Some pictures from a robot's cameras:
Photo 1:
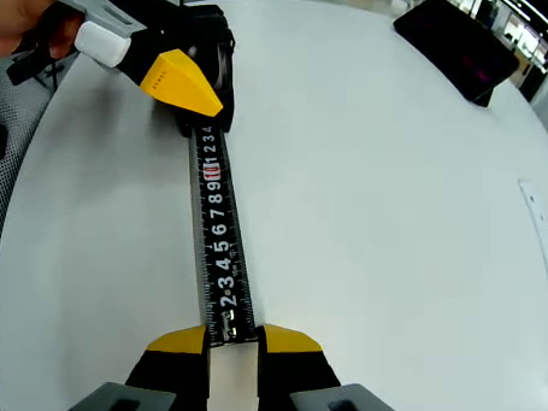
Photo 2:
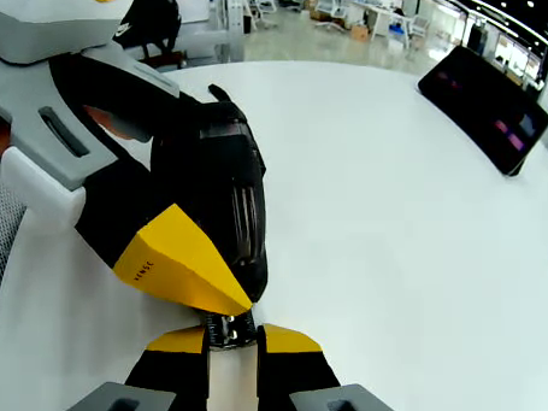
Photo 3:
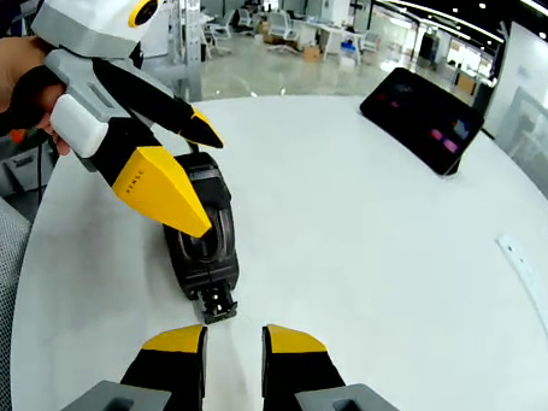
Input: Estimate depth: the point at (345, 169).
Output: 32.9 cm
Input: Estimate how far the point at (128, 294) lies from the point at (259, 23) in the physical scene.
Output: 530.4 cm
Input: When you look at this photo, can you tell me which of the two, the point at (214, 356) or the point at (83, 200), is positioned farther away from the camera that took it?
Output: the point at (83, 200)
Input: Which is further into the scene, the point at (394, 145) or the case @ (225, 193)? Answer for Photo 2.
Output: the point at (394, 145)
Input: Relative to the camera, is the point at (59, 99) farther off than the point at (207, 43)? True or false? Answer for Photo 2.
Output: false
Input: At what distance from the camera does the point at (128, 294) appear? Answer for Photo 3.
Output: 17.2 cm
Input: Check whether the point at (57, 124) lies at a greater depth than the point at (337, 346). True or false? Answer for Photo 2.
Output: false
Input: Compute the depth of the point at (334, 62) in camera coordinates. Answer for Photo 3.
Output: 374.5 cm
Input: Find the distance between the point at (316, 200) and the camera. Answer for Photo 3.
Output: 27.9 cm
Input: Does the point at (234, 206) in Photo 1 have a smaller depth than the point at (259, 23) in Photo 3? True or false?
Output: true
